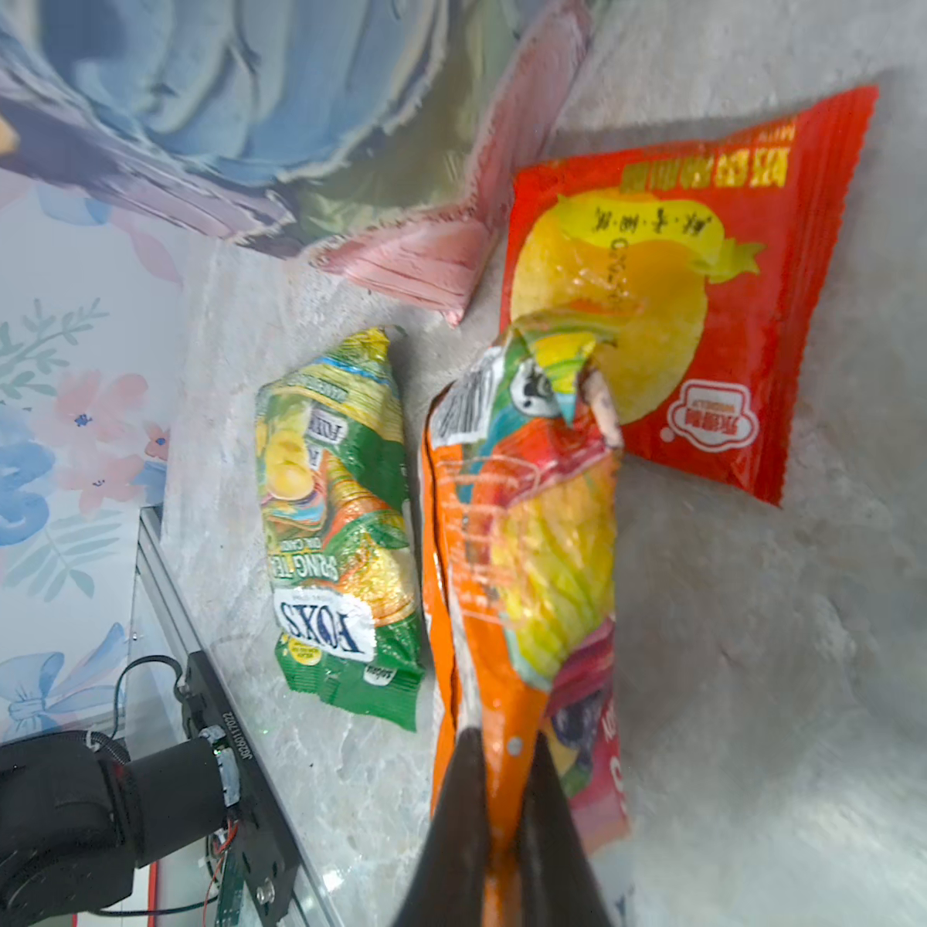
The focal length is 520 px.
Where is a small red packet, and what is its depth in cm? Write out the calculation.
Pixel: (677, 239)
Opposite edges: (510, 220), (818, 294)
Size in pixels = sqrt((818 - 510)^2 + (294 - 220)^2) = 317 px
Physical size ≈ 8.7 cm
Distance = focal length * physical size / size in pixels = 520 * 8.7 / 317 = 14.3 cm
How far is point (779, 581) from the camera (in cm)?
13.2
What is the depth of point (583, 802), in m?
0.089
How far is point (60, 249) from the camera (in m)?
0.446
